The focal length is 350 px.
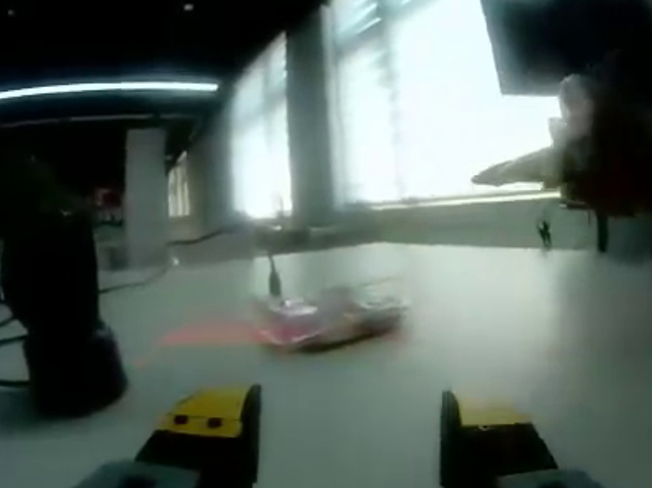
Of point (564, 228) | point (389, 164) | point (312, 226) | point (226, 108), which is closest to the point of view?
point (564, 228)

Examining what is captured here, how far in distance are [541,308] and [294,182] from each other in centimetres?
278.8

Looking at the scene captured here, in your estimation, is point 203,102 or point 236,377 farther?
point 203,102

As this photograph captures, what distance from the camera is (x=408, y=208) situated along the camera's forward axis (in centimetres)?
192.3

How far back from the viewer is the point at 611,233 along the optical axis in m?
0.87

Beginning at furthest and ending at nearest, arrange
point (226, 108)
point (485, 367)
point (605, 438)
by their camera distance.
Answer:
point (226, 108) > point (485, 367) > point (605, 438)

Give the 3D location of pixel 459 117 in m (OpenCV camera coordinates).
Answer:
(0.658, -0.641, 1.564)

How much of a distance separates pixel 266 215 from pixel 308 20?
200.8 centimetres

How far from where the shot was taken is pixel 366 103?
2.16 metres

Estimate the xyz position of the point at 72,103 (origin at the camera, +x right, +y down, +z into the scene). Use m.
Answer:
(-2.585, -1.439, 2.620)

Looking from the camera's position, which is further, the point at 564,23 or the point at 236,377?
the point at 564,23

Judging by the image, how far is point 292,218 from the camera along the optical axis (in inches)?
121.53

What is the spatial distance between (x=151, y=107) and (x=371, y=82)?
8.637 ft

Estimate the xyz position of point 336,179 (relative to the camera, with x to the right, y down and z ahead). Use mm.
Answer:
(76, -475, 2521)

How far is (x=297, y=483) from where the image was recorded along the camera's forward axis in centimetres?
15.6

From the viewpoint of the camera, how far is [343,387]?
0.28 metres

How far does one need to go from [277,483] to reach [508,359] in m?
0.23

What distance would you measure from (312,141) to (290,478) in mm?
2761

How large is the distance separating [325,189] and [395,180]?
76.0 cm

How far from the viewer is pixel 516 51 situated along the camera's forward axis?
845 mm

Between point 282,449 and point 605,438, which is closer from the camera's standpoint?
point 605,438

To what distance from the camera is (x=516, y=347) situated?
0.955 feet

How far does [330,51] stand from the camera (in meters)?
2.41
